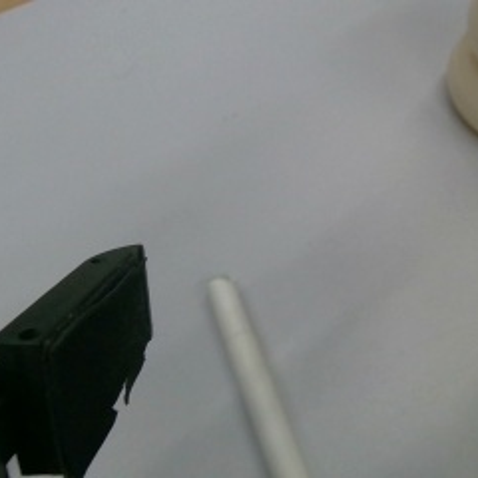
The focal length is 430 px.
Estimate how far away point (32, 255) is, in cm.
20.3
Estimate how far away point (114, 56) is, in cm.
27.3
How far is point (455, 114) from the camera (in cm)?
24.9
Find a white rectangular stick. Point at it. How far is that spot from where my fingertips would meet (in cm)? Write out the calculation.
Where the fingertips would meet: pixel (322, 267), depth ~ 11.4 cm
White rectangular stick: pixel (273, 433), depth ~ 16.4 cm
Ahead = object depth - fingertip depth = 16.4 - 11.4 = 5.0 cm
Right of the fingertips ~ -1.4 cm
Down from the fingertips ~ 6.6 cm
Straight-line distance = sqrt(ahead**2 + right**2 + down**2) = sqrt(5.0**2 + (-1.4)**2 + 6.6**2) = 8.4 cm
